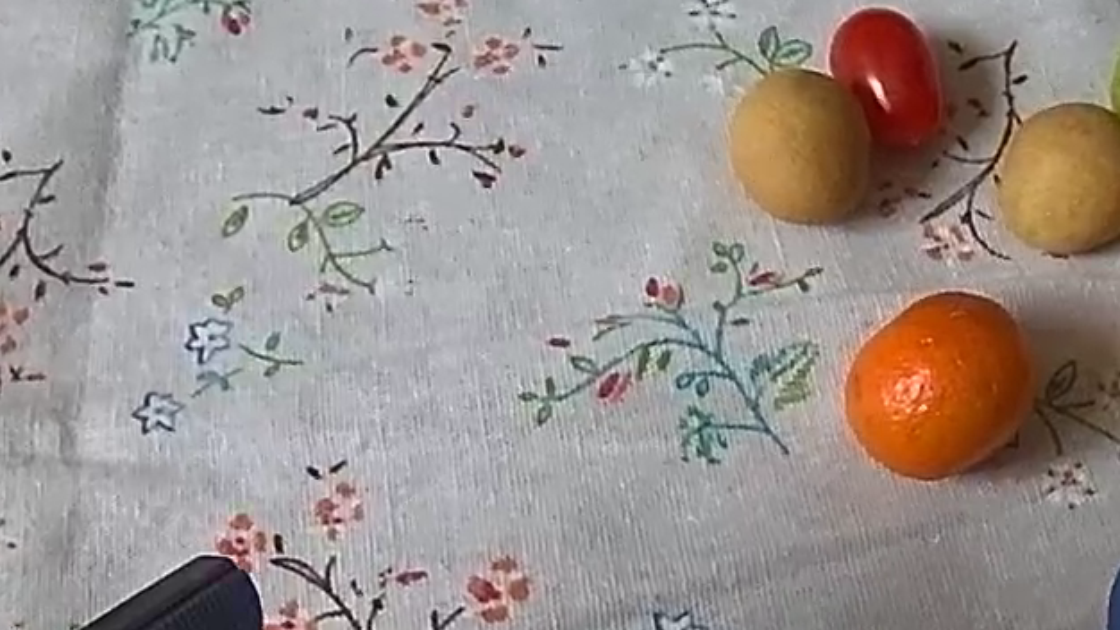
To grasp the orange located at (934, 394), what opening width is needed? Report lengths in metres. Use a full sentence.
The true width of the orange located at (934, 394) is 0.031 m.

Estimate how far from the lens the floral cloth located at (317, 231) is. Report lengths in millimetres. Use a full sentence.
From the lens, the floral cloth located at (317, 231) is about 254 mm away.

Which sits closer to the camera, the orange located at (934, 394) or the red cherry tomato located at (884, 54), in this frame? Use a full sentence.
In the comparison between the orange located at (934, 394) and the red cherry tomato located at (884, 54), the closer to the camera is the orange.

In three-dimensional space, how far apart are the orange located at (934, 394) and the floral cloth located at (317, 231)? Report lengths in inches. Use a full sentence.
The segment joining the orange located at (934, 394) and the floral cloth located at (317, 231) has a length of 4.9 in.

